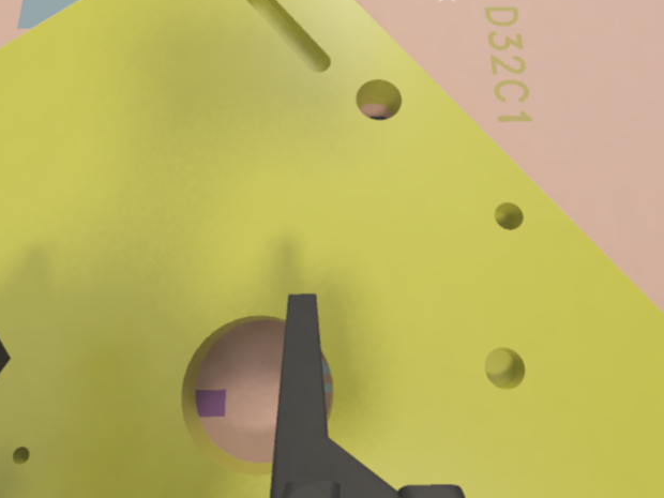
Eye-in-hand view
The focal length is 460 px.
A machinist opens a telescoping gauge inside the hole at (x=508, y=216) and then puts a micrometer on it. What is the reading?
8 mm.
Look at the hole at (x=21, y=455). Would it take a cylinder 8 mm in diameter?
No.
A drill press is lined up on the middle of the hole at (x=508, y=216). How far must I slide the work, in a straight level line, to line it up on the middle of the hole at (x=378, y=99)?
50 mm.
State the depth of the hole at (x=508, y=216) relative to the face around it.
8 mm.
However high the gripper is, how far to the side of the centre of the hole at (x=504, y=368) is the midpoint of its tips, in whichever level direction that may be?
84 mm.
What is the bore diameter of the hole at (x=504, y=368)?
10 mm.
